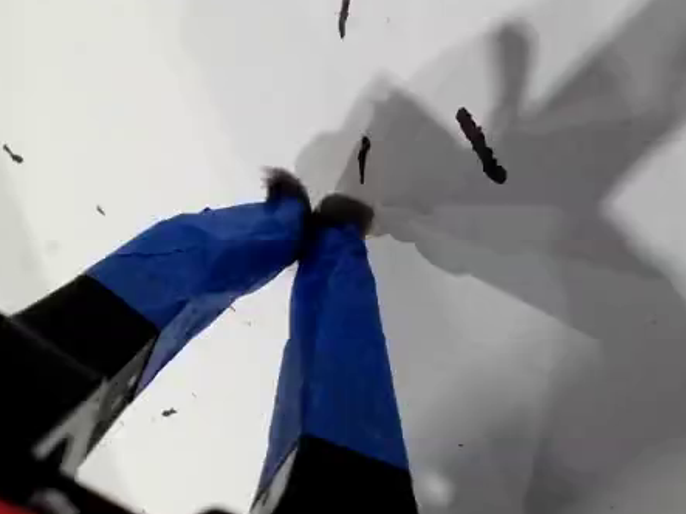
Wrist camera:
1. What's nearer the camera in this picture, the point at (10, 240) or the point at (17, 19)?
Out of the point at (10, 240) and the point at (17, 19), closest to the camera is the point at (17, 19).
2. Is the point at (490, 366) nearer to the camera than the point at (504, 33), or the other way round?
Comparing the point at (504, 33) and the point at (490, 366), the smaller distance from the camera belongs to the point at (504, 33).
3. What's the camera's distance to the point at (471, 192)? A rough figure will do.
The distance between the camera and the point at (471, 192) comes out to 14 cm.
